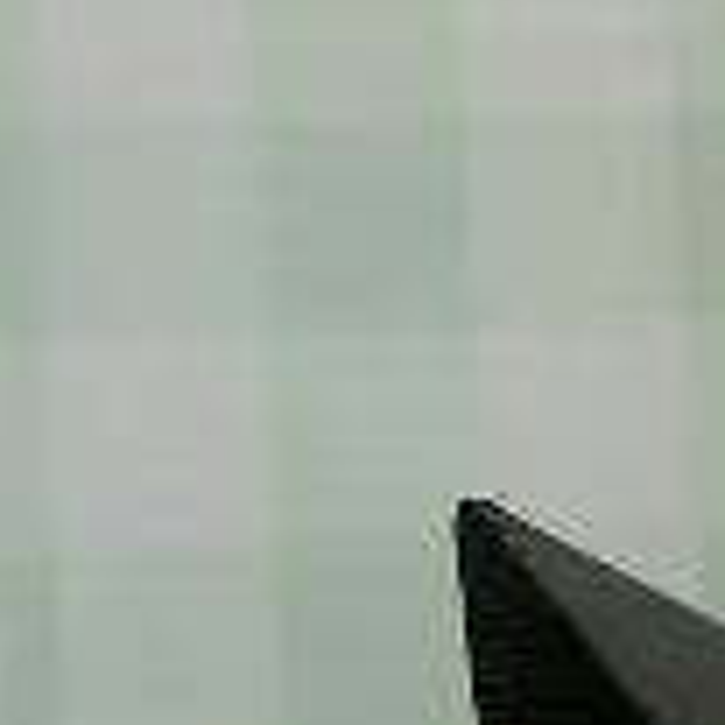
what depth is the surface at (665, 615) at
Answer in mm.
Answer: 102 millimetres.
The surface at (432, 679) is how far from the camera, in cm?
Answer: 31.7 centimetres.
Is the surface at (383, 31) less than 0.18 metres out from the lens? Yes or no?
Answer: No.
